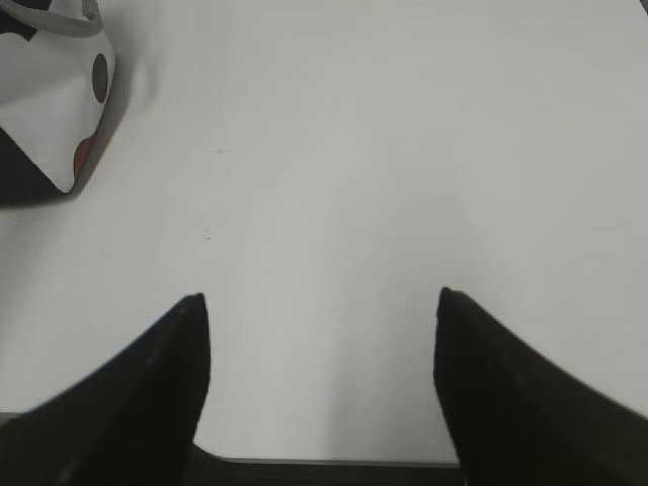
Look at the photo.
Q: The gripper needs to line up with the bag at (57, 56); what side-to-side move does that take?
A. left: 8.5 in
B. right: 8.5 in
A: A. left: 8.5 in
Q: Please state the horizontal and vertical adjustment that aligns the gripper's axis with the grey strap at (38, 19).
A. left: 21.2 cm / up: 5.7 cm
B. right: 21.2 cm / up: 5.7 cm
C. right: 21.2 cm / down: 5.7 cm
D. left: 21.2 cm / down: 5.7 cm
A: A. left: 21.2 cm / up: 5.7 cm
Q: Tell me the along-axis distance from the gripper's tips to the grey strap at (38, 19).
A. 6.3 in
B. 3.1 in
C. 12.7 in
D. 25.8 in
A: C. 12.7 in
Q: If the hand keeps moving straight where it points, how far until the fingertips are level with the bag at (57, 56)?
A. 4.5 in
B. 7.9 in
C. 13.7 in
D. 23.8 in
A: C. 13.7 in
